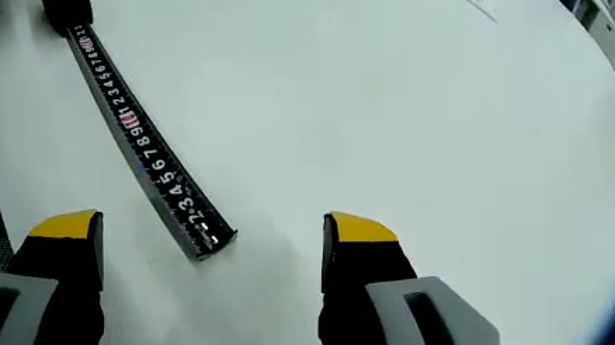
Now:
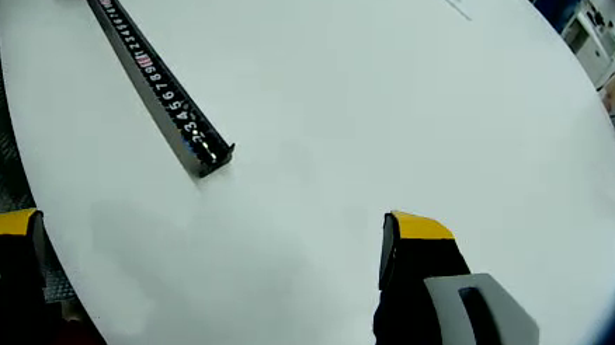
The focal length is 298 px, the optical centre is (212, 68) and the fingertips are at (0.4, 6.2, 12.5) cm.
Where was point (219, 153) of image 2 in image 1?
[221, 236]
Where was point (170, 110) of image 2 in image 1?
[161, 184]
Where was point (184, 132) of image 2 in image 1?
[179, 212]
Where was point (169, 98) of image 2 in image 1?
[159, 169]
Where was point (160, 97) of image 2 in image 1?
[149, 168]
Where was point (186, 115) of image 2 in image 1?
[180, 190]
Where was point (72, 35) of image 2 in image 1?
[53, 81]
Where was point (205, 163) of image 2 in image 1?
[203, 245]
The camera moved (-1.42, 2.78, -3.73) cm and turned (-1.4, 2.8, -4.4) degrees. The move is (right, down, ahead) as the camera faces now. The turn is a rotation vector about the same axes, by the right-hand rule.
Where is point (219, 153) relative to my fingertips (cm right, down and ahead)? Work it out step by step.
Same point in image 1: (221, 236)
Lens distortion: too large to triangulate
Depth ≈ 18.5 cm
Right of the camera ≈ 0.4 cm
Down from the camera ≈ 5.5 cm
From the fingertips = (right, down, depth) - fingertips = (0.4, 5.5, 18.5) - (0.4, 6.2, 12.5) = (0.0, -0.7, 6.0) cm
Between the fingers? no
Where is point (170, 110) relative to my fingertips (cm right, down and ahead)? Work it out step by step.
Same point in image 1: (161, 184)
Lens distortion: too large to triangulate
Depth ≈ 20.6 cm
Right of the camera = (x - centre x) * depth / focal length = (170 - 212) * 20.6 / 298 = -2.9 cm
Down from the camera = (y - centre y) * depth / focal length = (110 - 68) * 20.6 / 298 = 2.9 cm
From the fingertips = (right, down, depth) - fingertips = (-2.9, 2.9, 20.6) - (0.4, 6.2, 12.5) = (-3.3, -3.3, 8.1) cm
Between the fingers? no
